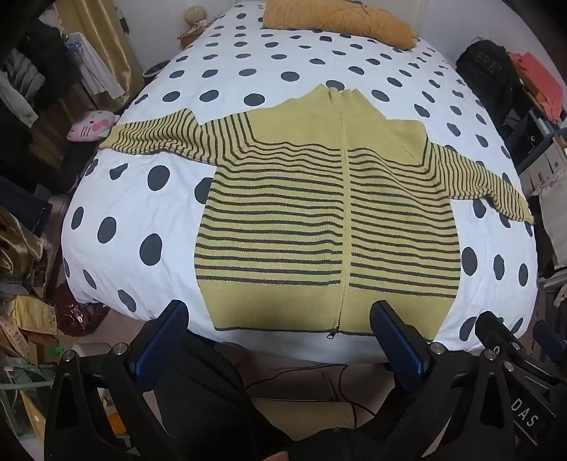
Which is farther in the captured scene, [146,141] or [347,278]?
[146,141]

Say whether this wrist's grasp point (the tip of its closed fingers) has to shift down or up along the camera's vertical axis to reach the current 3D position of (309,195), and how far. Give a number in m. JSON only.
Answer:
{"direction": "up", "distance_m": 0.110}

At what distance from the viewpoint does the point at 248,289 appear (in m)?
0.346

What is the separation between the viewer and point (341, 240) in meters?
0.359

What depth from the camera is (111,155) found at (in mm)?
443

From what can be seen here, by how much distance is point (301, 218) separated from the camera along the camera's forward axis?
0.376 m

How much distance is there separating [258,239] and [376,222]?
0.692 feet

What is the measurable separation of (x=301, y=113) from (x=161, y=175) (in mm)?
355

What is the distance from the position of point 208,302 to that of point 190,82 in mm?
679

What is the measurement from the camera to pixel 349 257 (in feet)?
1.142

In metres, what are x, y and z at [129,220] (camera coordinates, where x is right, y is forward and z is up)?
(-0.319, 0.386, 0.036)

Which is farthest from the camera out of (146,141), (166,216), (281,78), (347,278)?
(281,78)

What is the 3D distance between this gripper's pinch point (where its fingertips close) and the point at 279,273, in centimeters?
22.0

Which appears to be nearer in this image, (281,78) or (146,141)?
(146,141)

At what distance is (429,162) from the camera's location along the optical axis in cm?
39.5

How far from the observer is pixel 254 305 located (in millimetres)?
347

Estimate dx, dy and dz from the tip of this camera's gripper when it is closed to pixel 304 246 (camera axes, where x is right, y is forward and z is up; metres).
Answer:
(0.042, 0.230, 0.020)

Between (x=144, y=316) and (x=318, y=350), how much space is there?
377 millimetres

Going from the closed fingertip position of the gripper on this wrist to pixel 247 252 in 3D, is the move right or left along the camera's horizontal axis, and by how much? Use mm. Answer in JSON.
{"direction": "left", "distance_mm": 53}

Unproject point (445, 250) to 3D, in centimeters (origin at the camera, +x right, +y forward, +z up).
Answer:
(32.6, 33.9, -2.5)

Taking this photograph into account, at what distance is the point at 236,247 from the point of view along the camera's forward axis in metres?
0.363

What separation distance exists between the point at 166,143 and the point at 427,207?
1.918ft

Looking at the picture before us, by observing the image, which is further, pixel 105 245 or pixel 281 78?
pixel 281 78

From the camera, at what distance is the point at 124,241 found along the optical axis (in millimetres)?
372

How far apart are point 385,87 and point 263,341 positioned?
2.591ft

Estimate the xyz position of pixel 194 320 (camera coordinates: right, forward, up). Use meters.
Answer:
(-0.158, 0.363, -0.152)

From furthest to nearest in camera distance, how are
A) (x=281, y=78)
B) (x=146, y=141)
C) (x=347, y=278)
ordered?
(x=281, y=78), (x=146, y=141), (x=347, y=278)
